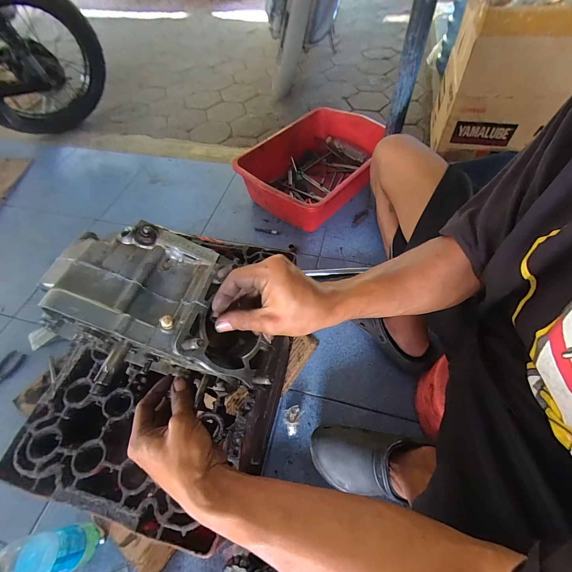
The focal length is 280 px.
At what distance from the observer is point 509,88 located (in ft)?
2.567

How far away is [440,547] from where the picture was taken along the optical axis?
0.709ft

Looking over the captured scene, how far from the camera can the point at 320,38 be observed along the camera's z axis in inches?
69.82

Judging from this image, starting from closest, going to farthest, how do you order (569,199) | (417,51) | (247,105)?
(569,199) < (417,51) < (247,105)

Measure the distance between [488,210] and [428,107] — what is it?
1399 millimetres

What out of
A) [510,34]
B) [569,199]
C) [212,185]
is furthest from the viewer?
[212,185]

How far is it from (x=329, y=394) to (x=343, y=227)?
0.527m

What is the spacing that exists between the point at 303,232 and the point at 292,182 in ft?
0.780

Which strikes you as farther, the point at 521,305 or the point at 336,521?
the point at 521,305

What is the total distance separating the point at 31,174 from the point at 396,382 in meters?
1.580

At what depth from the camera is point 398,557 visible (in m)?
0.212

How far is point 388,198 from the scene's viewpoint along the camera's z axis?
557 millimetres

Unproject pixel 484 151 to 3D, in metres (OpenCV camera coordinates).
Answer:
(0.643, -0.436, 0.922)

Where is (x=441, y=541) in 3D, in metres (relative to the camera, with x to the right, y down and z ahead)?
(0.120, 0.198, 0.220)

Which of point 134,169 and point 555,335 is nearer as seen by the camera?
point 555,335

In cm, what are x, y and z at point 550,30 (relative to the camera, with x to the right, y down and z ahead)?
(64.6, -62.5, 69.5)

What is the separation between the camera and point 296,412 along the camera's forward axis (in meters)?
0.610

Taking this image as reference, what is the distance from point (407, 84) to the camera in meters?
0.674

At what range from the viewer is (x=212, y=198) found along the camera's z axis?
1.033 metres

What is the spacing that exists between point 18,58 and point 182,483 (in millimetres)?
1588

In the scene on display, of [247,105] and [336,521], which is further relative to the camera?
[247,105]

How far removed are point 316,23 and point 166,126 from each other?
3.479 feet

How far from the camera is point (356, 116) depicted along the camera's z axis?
101.9 centimetres
